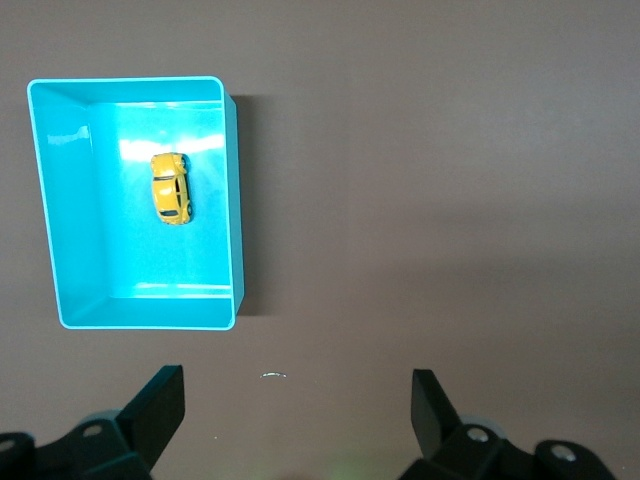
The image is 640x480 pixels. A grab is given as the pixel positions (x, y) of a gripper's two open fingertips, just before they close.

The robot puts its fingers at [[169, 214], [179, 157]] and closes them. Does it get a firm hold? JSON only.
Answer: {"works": false, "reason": "too_narrow"}

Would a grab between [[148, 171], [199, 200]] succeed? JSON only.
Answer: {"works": true}

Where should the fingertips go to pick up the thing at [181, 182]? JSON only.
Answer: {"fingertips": [[148, 186], [201, 186]]}

